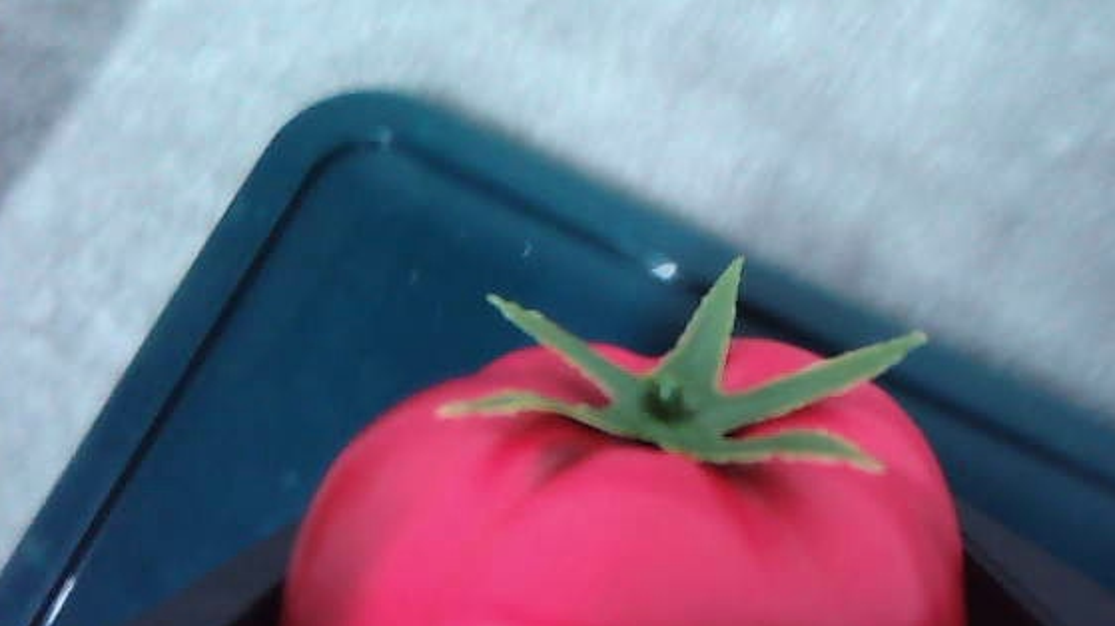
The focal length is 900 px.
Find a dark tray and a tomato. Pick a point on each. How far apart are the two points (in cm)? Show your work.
Dark tray: at (330, 300), depth: about 18.5 cm
Tomato: at (533, 591), depth: about 6.5 cm
Offset in the image plane: about 5.9 cm
Depth offset = 18.5 - 6.5 = 12.0 cm
Straight-line distance = sqrt(offset in the image plane^2 + depth offset^2) = sqrt(5.9^2 + 12.0^2) = 13.4 cm
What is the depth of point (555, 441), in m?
0.079
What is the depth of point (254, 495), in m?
0.177
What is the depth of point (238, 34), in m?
0.204
